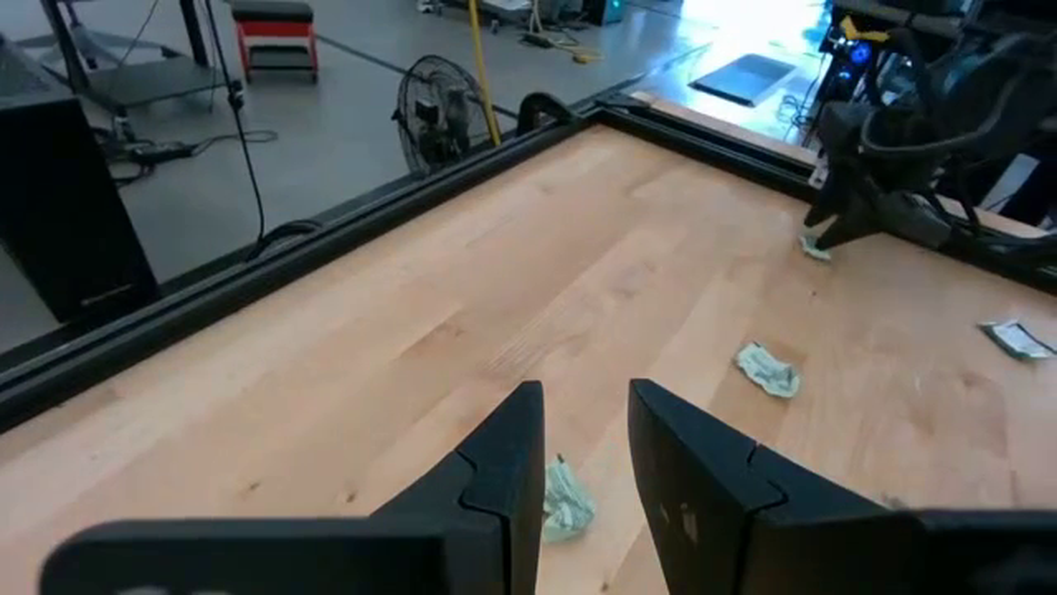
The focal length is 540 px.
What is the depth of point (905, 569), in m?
0.038
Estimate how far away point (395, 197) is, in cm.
48.2
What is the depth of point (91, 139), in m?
1.285
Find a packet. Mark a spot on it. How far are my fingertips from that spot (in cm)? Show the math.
Where the fingertips would meet: at (582, 396), depth ≈ 11.0 cm
Packet: at (568, 495), depth ≈ 29.6 cm
Ahead = object depth - fingertip depth = 29.6 - 11.0 = 18.6 cm
Right of the fingertips ≈ 1.0 cm
Down from the fingertips ≈ 8.7 cm
Straight-line distance = √(ahead² + right² + down²) = √(18.6² + 1.0² + 8.7²) = 20.6 cm
